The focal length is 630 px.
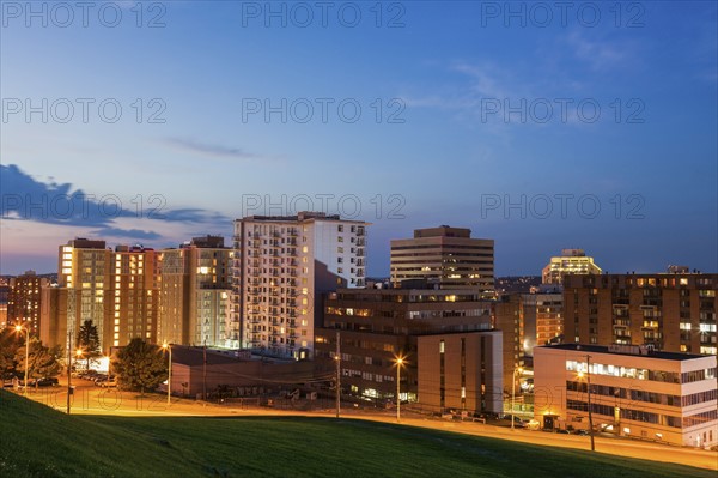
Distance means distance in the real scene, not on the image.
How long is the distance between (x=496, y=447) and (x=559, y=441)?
74.7 feet

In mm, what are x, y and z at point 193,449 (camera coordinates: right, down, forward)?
(-7287, 9260, 27516)

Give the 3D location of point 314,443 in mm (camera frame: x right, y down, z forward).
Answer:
(-2534, 11556, 35344)

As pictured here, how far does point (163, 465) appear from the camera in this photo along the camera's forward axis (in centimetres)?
2186

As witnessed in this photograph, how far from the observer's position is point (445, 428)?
229 ft

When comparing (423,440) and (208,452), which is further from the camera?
(423,440)

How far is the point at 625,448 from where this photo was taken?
6569 centimetres

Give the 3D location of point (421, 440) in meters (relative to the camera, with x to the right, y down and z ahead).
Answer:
(4.61, 14.75, 45.91)

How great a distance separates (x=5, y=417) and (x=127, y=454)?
4058mm

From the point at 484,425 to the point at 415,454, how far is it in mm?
42830

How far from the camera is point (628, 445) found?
227ft

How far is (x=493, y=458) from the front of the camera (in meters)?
41.7

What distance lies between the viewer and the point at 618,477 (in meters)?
38.2

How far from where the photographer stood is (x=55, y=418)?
23.7m

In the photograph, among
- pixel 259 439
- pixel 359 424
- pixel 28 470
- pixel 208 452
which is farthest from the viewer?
pixel 359 424

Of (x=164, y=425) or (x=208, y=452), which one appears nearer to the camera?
(x=208, y=452)

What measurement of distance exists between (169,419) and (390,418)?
40.6m

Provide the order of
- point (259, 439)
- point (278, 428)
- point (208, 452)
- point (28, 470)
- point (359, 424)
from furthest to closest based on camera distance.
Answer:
point (359, 424) > point (278, 428) > point (259, 439) > point (208, 452) > point (28, 470)

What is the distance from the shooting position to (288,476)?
2542cm

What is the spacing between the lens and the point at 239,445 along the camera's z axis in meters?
30.9

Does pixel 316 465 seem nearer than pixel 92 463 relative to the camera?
No

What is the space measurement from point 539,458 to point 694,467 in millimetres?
19436

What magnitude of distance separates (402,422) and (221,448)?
148 feet
